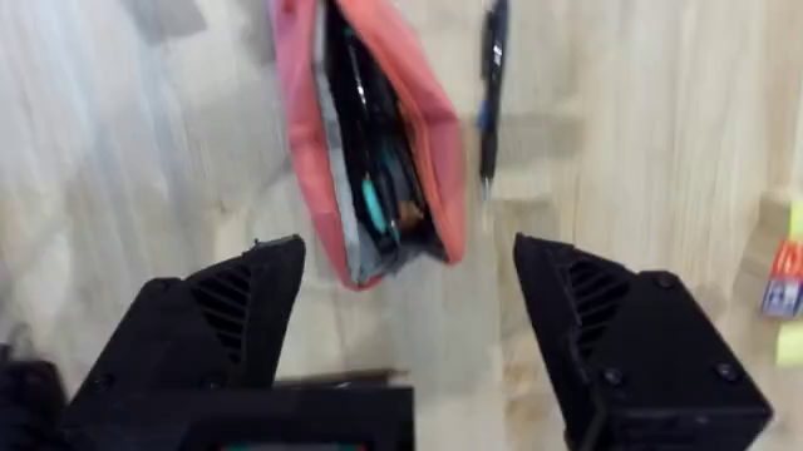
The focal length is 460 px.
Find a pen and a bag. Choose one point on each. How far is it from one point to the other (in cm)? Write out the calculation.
Pen: at (494, 33), depth ≈ 31.9 cm
Bag: at (372, 118), depth ≈ 30.7 cm
Gap in the image plane ≈ 10.5 cm
Depth gap = 31.9 − 30.7 = 1.2 cm
Distance = √(gap in the image plane² + depth gap²) = √(10.5² + 1.2²) = 10.6 cm
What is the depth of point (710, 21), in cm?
32.4
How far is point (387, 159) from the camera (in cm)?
31.8
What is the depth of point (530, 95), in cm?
33.7
